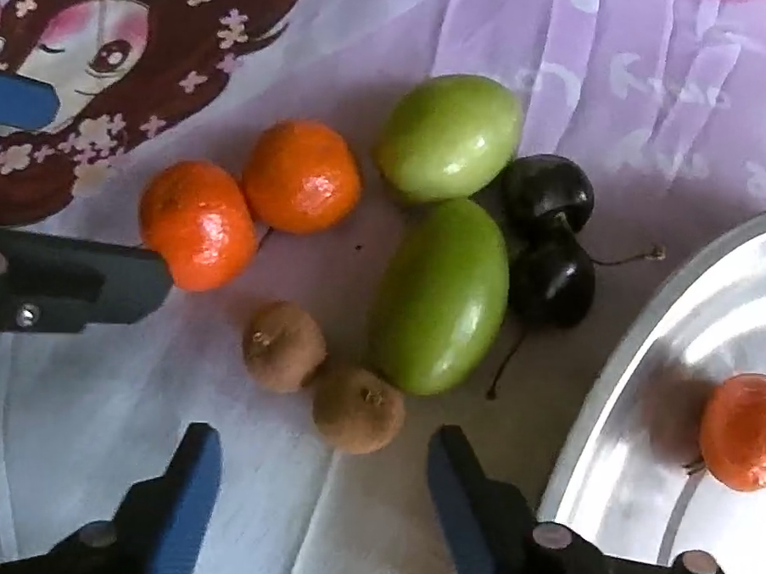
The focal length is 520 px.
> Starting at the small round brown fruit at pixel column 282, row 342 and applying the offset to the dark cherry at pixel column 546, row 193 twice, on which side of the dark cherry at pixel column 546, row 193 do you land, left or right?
right
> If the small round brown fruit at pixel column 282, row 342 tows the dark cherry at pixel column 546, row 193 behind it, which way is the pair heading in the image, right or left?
left
